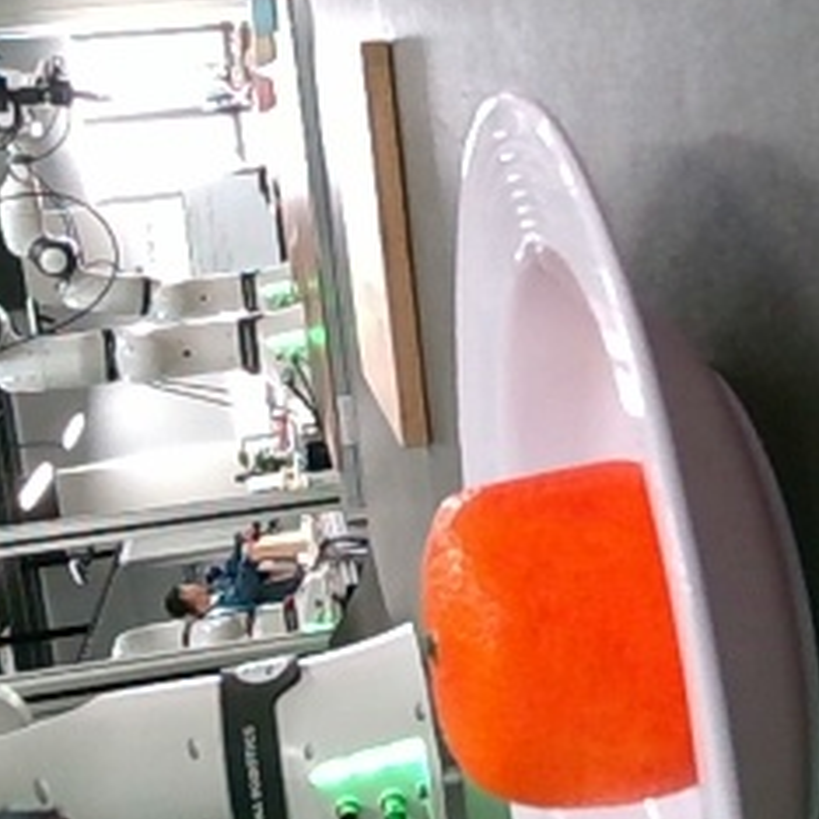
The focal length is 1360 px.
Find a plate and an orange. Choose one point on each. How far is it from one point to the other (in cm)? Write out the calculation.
Plate: pixel (607, 281), depth ≈ 19.2 cm
Orange: pixel (561, 635), depth ≈ 23.4 cm
Gap in the image plane ≈ 5.8 cm
Depth gap = 23.4 - 19.2 = 4.2 cm
Total distance = √(gap in the image plane² + depth gap²) = √(5.8² + 4.2²) = 7.2 cm
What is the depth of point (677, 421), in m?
0.197
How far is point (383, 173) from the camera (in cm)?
77.9
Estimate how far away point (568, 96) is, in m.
0.362
